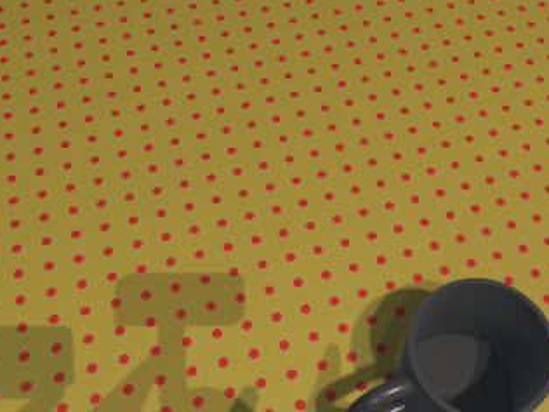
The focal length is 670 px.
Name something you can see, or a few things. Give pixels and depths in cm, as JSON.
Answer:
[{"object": "mug", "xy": [468, 365], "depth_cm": 41.5}]

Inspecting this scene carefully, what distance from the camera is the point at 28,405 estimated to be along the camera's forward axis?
429 mm

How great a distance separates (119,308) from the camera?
457mm

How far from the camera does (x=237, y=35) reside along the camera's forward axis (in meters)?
0.576

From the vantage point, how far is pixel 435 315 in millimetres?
387

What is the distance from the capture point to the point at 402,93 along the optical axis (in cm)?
53.4

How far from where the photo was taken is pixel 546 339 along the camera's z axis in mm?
343

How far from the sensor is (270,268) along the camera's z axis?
0.464 m

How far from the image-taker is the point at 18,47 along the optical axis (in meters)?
0.582
